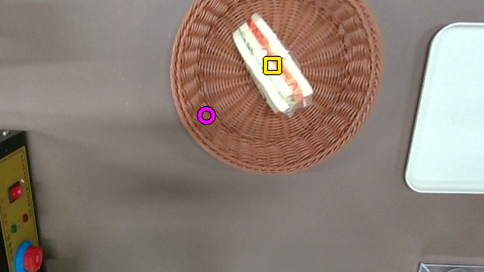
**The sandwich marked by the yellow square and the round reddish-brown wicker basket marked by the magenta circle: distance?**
141 mm

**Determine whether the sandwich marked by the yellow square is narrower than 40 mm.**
no

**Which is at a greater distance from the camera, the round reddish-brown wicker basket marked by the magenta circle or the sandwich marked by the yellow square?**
the round reddish-brown wicker basket

